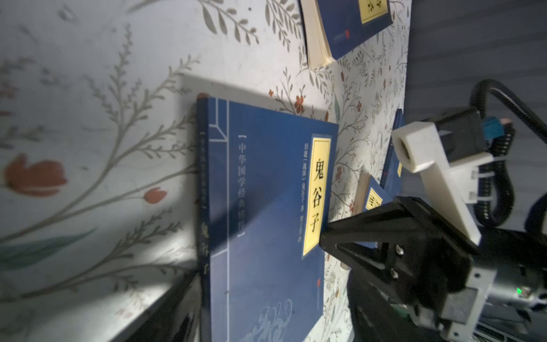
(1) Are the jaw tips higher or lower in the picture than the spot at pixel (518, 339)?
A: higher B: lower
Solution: A
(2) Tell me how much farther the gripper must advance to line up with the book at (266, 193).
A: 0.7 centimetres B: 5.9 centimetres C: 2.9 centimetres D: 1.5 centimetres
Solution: C
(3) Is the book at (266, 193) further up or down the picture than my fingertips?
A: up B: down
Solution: A
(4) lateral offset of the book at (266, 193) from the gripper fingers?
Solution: Left: 0.4 centimetres.
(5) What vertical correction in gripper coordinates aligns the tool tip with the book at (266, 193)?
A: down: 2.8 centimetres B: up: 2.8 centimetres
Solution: B
